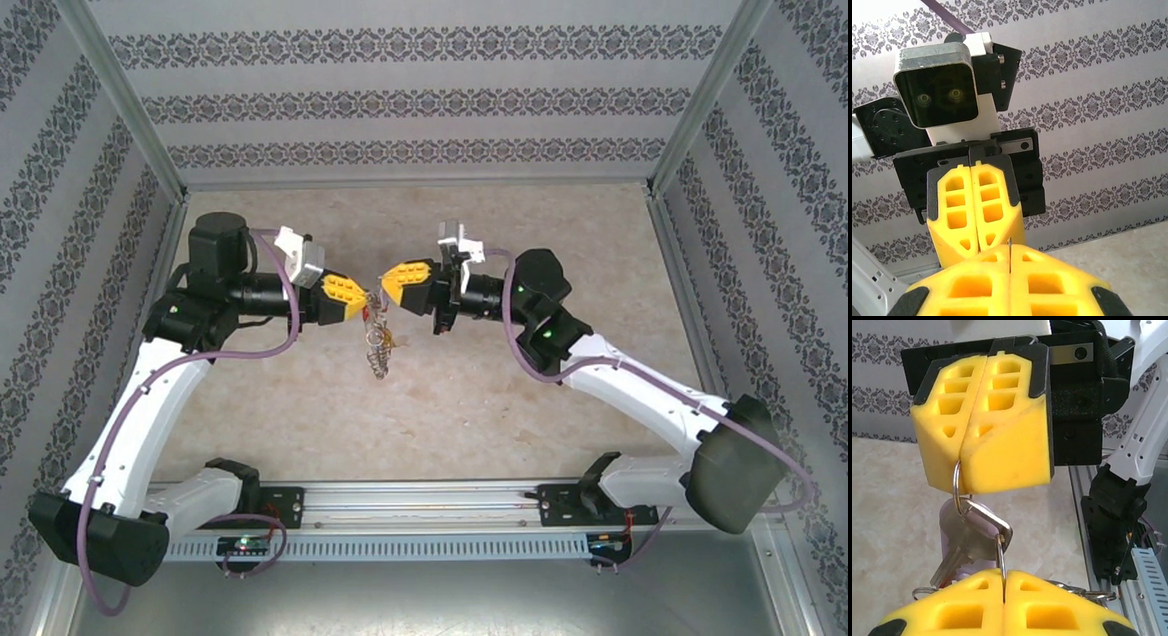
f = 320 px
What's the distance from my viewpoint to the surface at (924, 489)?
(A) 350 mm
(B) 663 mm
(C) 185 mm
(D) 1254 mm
(B)
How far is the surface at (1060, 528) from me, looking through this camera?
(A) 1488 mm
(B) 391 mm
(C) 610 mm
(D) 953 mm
(C)
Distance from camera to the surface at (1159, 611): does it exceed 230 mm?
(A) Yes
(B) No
(A)
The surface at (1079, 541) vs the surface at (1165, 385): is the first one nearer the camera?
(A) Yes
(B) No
(B)
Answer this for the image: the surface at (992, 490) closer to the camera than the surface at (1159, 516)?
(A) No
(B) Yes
(B)
